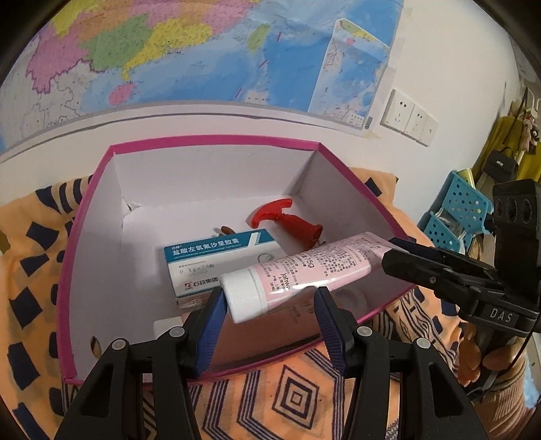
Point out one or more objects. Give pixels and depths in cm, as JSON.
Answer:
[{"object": "pink-rimmed white box", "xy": [216, 140], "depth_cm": 23.0}, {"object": "white cap", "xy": [244, 297], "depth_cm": 11.1}, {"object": "red corkscrew", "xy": [290, 223], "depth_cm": 28.1}, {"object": "teal-and-white medicine carton", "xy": [216, 264], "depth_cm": 18.4}]

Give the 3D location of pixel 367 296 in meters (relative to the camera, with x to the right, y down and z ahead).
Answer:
(0.122, 0.074, 0.238)

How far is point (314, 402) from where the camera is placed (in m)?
0.151

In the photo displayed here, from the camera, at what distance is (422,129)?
1.224 ft

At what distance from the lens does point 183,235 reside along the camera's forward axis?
0.808ft

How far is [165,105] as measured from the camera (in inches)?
7.99

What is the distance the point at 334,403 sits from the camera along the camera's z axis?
15.1cm

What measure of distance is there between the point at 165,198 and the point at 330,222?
0.239 meters

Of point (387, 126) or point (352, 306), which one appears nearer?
point (352, 306)

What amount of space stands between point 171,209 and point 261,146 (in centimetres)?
15.3

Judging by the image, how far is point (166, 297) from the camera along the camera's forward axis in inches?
7.47

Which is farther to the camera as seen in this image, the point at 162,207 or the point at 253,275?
the point at 162,207

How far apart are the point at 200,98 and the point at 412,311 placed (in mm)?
424

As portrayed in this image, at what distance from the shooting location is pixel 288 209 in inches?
12.90

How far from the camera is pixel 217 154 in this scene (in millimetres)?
245

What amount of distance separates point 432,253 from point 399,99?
1.161ft

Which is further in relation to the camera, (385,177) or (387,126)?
(385,177)

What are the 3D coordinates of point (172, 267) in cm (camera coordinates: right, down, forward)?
(-8.8, 2.6, 16.9)
